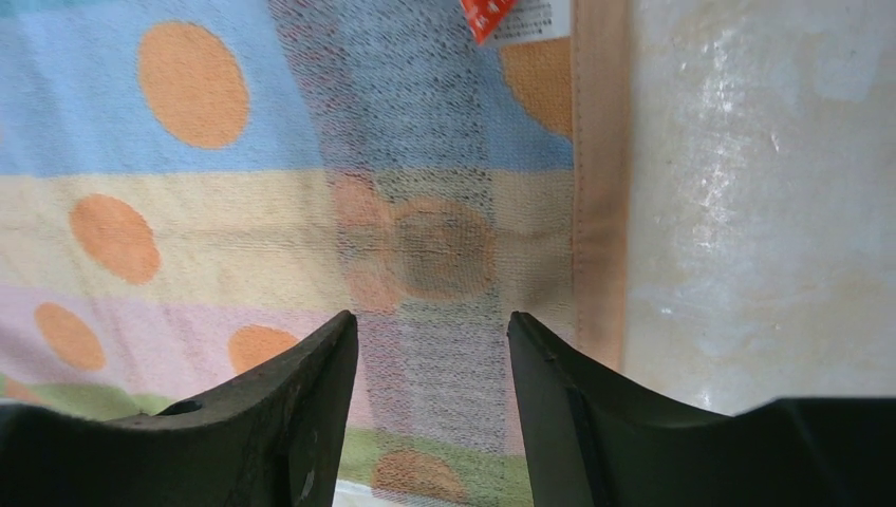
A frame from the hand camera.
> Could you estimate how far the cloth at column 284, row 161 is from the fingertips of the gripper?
Approximately 0.078 m.
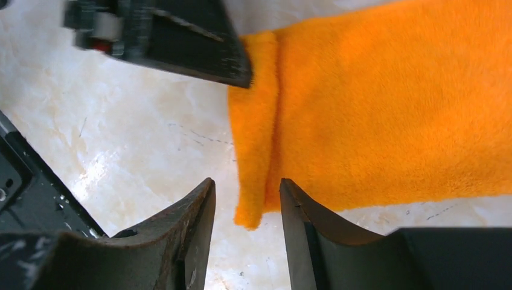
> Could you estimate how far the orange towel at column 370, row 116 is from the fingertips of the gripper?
Approximately 0.088 m.
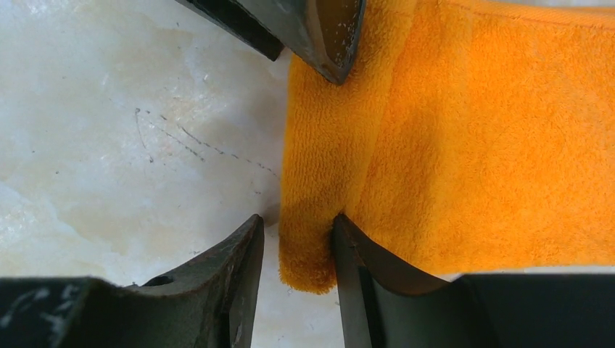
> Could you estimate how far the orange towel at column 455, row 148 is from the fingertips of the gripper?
Approximately 0.079 m.
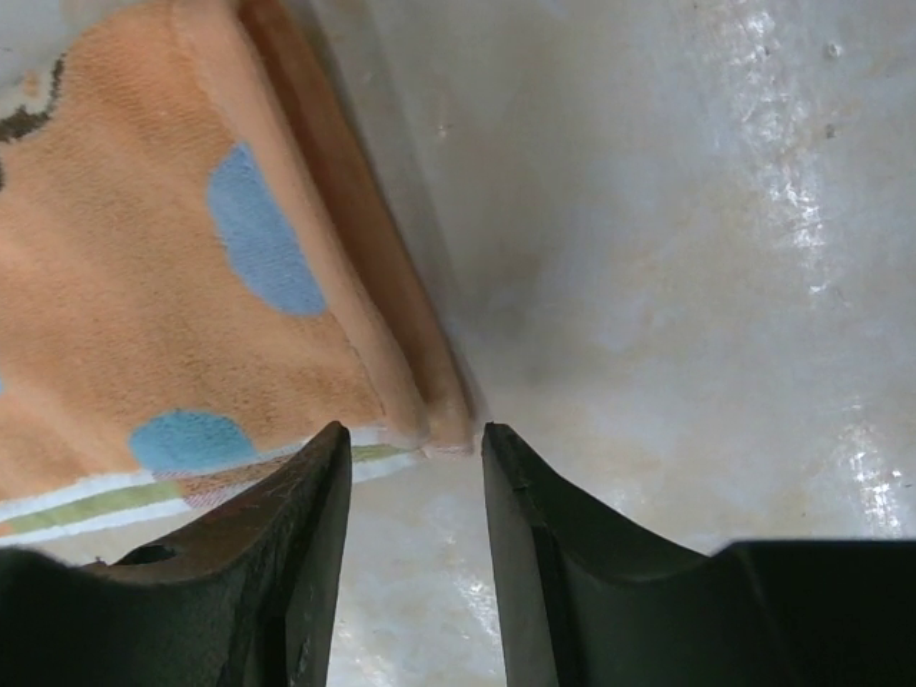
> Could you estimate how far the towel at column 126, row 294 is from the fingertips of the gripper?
Approximately 0.091 m.
